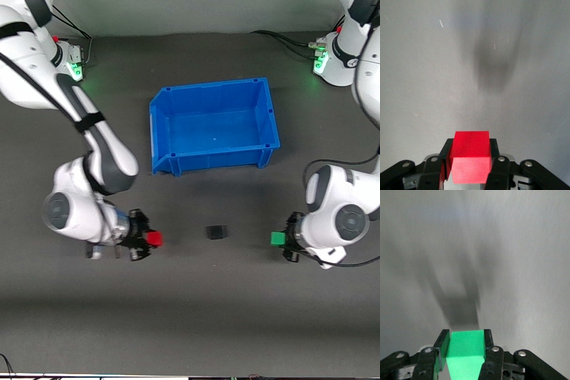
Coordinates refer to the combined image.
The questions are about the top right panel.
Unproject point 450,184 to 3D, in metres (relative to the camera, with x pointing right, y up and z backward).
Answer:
(-0.050, -0.185, -0.314)

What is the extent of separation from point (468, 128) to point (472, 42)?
137 millimetres

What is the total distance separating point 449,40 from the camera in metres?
0.188

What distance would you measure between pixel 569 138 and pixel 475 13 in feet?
0.804

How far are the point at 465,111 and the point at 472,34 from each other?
0.367 ft

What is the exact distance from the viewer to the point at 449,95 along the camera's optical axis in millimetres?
224

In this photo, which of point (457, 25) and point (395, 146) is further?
point (395, 146)

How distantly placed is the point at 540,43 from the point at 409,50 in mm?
164

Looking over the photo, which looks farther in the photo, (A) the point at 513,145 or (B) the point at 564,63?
(A) the point at 513,145

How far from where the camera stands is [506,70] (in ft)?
0.667

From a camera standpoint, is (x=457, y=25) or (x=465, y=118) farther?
(x=465, y=118)

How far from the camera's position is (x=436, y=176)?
0.091 meters

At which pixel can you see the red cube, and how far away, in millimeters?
[470, 157], 125 millimeters

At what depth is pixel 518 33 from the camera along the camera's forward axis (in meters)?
0.181

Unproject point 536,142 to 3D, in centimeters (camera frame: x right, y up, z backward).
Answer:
(10.7, -8.3, -26.3)

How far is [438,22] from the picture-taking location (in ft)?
0.586

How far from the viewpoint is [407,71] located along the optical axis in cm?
20.9

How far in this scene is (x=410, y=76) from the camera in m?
0.212
